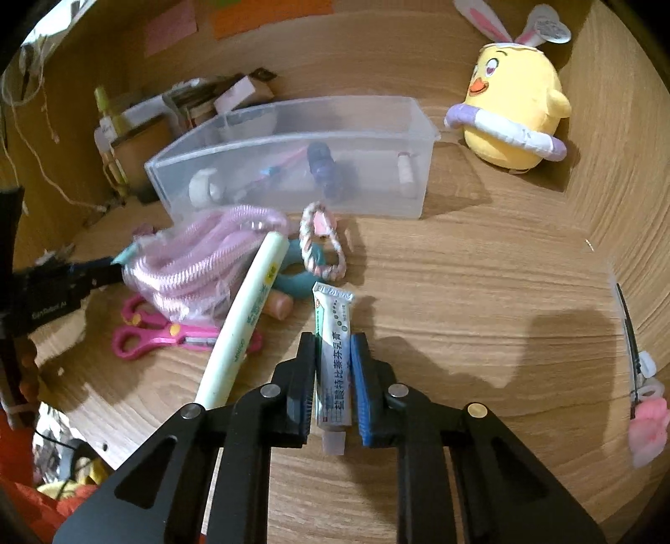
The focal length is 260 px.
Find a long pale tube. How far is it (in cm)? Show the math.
Position in the image: (242, 319)
Opposite edges: (228, 314), (256, 325)
Apparent span = sqrt((256 - 228)**2 + (325 - 314)**2) = 30 px
Real span ~ 1.6 cm
Distance = focal length * real span / apparent span = 260 * 1.6 / 30 = 13.9 cm
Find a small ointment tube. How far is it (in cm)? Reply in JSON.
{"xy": [333, 368], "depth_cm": 10.8}
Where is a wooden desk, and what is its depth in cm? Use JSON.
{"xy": [482, 293], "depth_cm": 14.7}
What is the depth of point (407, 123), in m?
0.265
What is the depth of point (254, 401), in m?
0.071
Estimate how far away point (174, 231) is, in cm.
17.2
